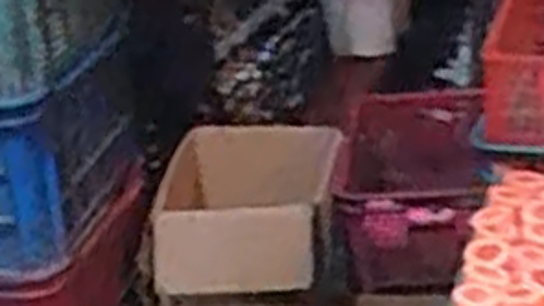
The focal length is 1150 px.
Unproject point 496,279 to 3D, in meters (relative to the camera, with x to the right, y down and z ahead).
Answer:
(0.240, 0.134, 1.235)

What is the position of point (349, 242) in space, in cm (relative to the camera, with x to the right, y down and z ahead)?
(13.5, 15.6, 201.5)

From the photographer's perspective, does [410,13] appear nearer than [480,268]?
No

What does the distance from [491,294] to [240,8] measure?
1765 mm

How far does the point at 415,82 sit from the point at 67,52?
1.41 meters

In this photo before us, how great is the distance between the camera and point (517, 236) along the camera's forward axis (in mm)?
1315

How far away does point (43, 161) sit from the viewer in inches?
62.97

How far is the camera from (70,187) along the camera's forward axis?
1.65m

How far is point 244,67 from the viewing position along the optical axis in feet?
8.66

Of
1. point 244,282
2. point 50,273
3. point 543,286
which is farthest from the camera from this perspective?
point 244,282

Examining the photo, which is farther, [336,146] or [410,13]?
[410,13]

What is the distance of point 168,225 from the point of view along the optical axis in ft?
6.20

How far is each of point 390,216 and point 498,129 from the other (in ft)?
1.05

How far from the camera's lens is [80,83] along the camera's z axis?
1.68 m

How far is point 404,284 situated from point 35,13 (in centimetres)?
77.8

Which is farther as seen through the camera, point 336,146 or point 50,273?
point 336,146

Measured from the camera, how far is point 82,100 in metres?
1.68

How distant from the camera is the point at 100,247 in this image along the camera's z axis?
2026 mm

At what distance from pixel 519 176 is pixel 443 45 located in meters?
1.26

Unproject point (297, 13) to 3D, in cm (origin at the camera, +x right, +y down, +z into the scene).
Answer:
(6.0, -32.4, 265.3)

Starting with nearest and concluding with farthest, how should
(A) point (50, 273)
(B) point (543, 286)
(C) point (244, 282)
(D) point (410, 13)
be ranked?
1. (B) point (543, 286)
2. (A) point (50, 273)
3. (C) point (244, 282)
4. (D) point (410, 13)

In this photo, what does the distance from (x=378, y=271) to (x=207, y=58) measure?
810 mm

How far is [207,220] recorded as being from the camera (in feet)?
6.15
